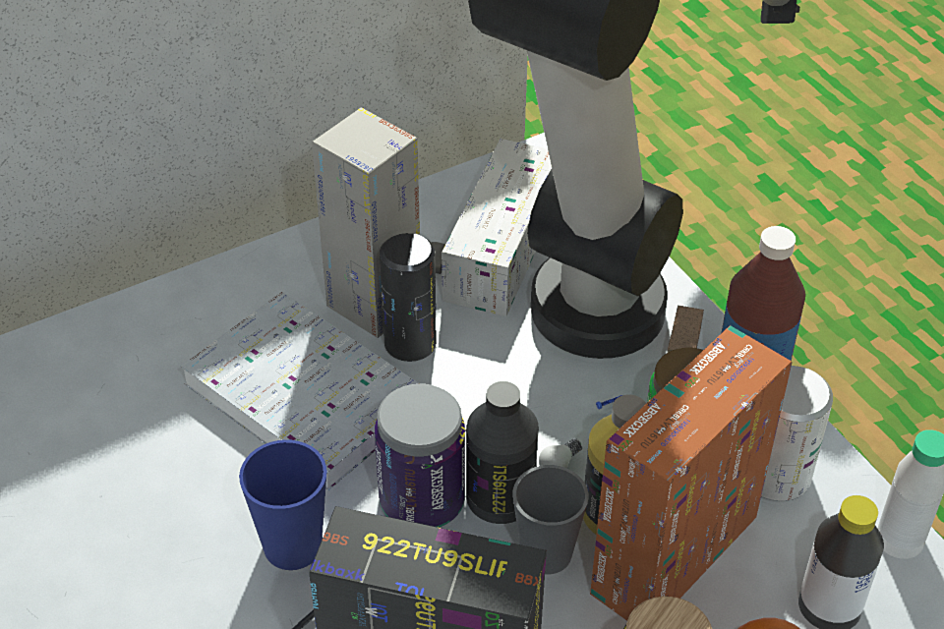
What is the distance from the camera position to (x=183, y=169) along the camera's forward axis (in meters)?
1.626

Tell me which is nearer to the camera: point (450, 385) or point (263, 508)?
point (263, 508)

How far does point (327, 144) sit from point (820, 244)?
4.950ft

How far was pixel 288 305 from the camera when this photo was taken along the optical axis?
60.90 inches

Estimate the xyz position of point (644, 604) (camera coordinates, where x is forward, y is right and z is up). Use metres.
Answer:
(1.174, 0.133, -0.224)

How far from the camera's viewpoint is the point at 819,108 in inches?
118.01

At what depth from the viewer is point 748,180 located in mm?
2846

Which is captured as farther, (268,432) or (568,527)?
(268,432)

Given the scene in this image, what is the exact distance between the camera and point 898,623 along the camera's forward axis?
1.318 meters

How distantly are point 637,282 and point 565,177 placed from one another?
0.155 metres

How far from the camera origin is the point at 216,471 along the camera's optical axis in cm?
143.1

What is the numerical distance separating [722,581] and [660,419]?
0.743 feet

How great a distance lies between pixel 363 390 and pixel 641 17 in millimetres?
475

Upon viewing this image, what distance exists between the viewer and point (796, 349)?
254.5 cm

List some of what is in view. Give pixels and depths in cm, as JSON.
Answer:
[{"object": "book", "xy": [297, 382], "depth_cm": 147.3}]

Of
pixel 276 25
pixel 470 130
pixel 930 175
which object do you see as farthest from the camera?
pixel 930 175

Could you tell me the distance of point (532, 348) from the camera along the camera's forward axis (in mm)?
1543

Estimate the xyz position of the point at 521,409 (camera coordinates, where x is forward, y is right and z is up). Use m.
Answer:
(1.323, 0.043, -0.083)
